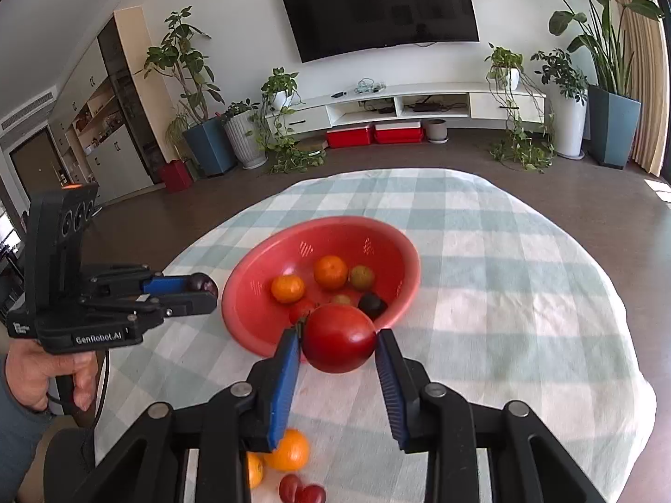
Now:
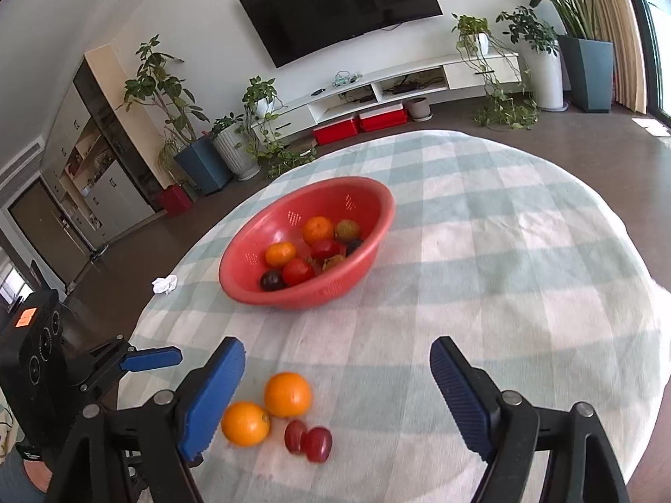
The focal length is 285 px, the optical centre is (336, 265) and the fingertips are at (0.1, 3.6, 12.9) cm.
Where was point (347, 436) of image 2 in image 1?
[340, 495]
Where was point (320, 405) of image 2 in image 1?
[316, 461]
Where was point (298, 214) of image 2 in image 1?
[311, 246]
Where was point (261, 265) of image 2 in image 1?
[265, 296]
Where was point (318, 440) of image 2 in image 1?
[314, 497]
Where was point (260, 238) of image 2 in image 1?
[268, 266]
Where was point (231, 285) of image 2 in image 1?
[232, 314]
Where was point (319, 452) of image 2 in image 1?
out of view
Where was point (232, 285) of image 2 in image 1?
[233, 314]
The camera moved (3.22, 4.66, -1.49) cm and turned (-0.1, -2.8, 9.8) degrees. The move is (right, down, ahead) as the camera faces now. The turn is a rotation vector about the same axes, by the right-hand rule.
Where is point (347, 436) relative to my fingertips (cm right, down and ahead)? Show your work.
Same point in image 1: (340, 495)
Lens distortion: too large to triangulate
Estimated depth ~ 17.5 cm
Right of the camera ~ 0.8 cm
Down from the camera ~ 12.2 cm
From the fingertips = (right, down, depth) - fingertips = (0.8, 12.2, 17.5) - (0.1, 3.6, 12.9) = (0.7, 8.6, 4.6) cm
Between the fingers? no
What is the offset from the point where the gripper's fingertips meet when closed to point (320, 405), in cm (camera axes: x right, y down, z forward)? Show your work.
Same point in image 1: (316, 461)
Lens distortion: too large to triangulate
Estimated depth ~ 20.2 cm
Right of the camera ~ -1.2 cm
Down from the camera ~ 10.9 cm
From the fingertips = (right, down, depth) - fingertips = (-1.2, 10.9, 20.2) - (0.1, 3.6, 12.9) = (-1.3, 7.3, 7.3) cm
Between the fingers? no
